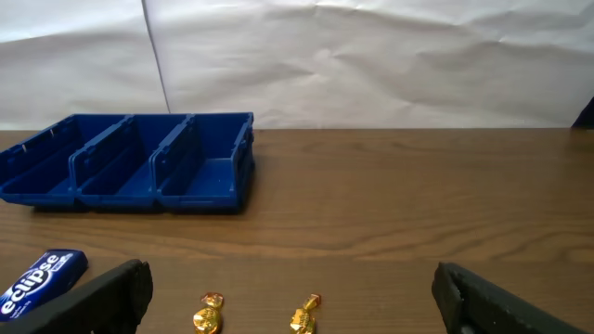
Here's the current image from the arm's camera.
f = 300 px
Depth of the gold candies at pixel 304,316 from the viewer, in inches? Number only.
10.1
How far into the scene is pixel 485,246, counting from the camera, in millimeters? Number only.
333
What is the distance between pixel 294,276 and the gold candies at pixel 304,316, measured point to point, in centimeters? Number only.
5.0
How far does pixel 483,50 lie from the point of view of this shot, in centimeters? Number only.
52.0
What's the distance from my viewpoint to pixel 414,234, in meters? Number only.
0.350
